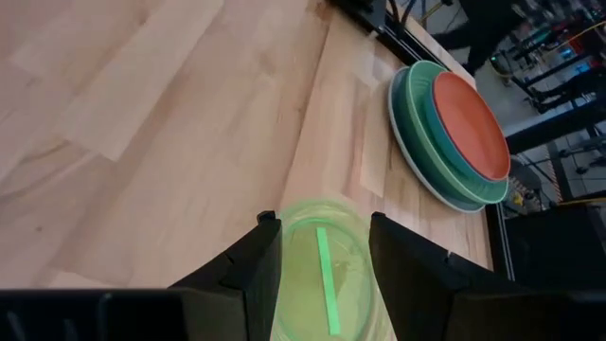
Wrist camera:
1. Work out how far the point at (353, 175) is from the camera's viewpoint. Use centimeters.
37.0
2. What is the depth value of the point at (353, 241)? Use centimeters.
33.1
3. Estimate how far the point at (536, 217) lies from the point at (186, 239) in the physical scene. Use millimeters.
2572
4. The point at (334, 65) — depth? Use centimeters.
43.2
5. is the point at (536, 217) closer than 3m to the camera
yes
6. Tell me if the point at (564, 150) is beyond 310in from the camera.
no
